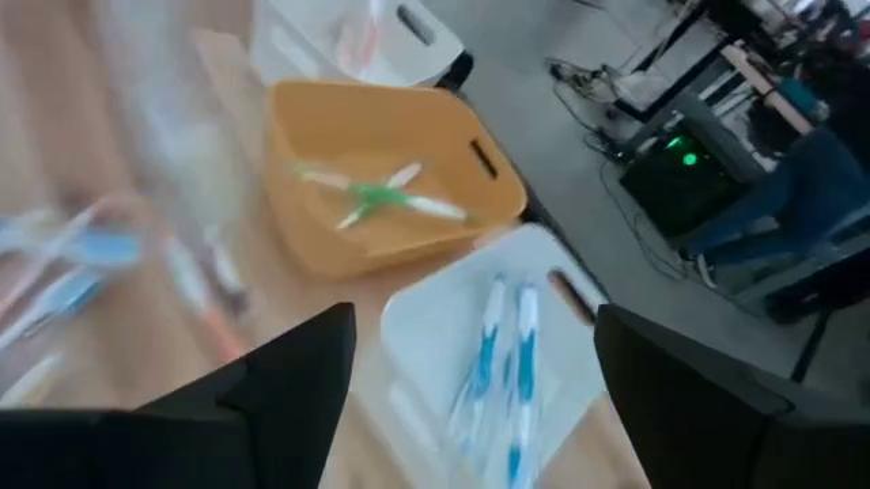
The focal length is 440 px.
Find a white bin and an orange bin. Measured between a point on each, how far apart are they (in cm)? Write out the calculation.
White bin: at (297, 25), depth ~ 36.4 cm
Orange bin: at (355, 129), depth ~ 39.6 cm
Gap in the image plane ~ 9.0 cm
Depth gap = 39.6 - 36.4 = 3.2 cm
Distance = sqrt(gap in the image plane**2 + depth gap**2) = sqrt(9.0**2 + 3.2**2) = 9.6 cm
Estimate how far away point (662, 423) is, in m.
0.080
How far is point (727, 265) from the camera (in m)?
2.863
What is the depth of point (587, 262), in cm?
211.5
